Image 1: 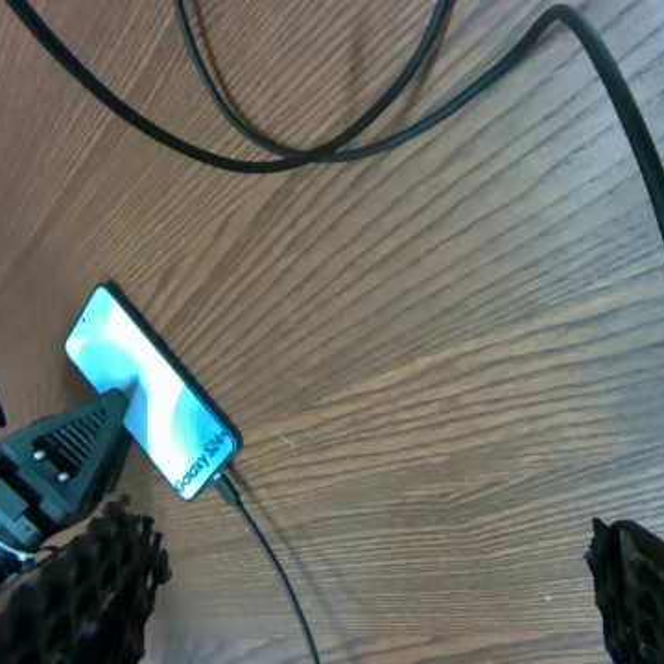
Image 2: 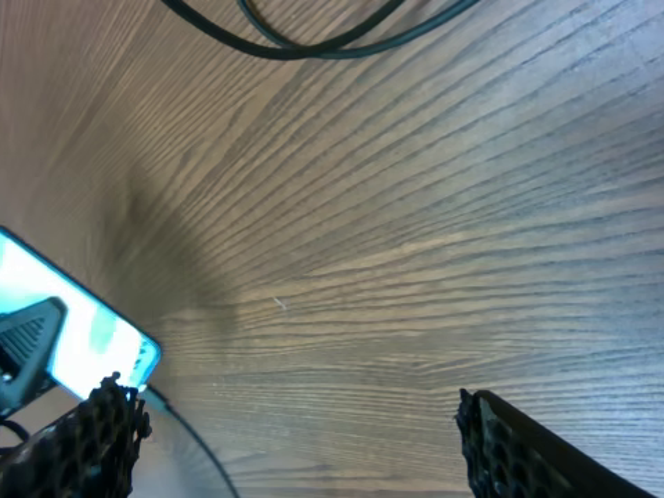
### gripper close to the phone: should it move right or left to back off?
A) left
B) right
B

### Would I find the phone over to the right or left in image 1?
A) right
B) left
B

